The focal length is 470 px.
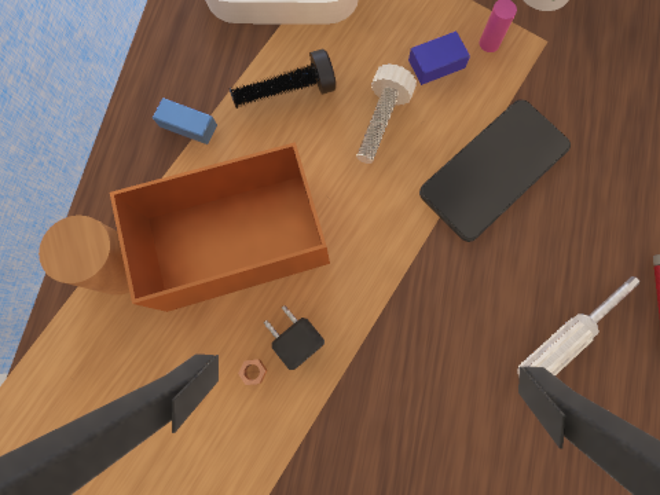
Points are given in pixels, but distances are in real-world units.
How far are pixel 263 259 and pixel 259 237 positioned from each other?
0.020 meters

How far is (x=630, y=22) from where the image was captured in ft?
1.507

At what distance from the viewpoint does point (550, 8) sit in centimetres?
46.2

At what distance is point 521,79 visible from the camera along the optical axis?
448 mm

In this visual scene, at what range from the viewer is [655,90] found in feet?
1.450

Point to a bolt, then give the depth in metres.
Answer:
(389, 92), 0.422 metres

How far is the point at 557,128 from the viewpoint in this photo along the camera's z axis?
1.434 feet

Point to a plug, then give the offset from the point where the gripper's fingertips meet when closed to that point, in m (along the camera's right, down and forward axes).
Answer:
[296,341], offset (-0.039, 0.034, 0.225)

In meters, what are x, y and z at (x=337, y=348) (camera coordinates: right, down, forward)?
(0.007, 0.086, 0.399)

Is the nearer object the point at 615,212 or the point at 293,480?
the point at 293,480

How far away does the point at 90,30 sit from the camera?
3.128 feet

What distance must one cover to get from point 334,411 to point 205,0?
0.414 metres

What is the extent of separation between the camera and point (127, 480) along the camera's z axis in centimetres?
38.4

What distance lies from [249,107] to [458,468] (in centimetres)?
36.7

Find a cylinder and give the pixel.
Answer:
[84, 255]

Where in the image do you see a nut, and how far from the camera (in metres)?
(245, 369), 0.392 metres

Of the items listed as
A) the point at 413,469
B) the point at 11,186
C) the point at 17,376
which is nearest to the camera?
the point at 413,469

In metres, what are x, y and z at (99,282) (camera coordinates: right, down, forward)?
(-0.172, 0.026, 0.366)

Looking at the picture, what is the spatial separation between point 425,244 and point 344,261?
74 millimetres

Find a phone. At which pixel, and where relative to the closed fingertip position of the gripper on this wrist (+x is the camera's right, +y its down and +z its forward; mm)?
(494, 169), offset (137, -113, 264)

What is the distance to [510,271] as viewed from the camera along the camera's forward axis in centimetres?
40.9

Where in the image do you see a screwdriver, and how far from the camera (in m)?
(575,334), 0.373 m

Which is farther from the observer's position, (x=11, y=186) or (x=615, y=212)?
(x=11, y=186)
